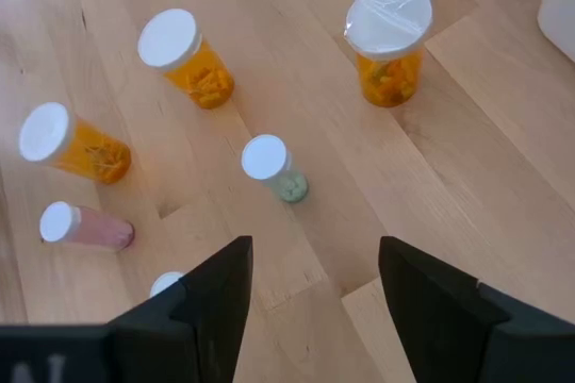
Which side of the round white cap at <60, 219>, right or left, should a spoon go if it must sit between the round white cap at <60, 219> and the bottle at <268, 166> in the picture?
right
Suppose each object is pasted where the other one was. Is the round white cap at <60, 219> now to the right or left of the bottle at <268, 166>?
right
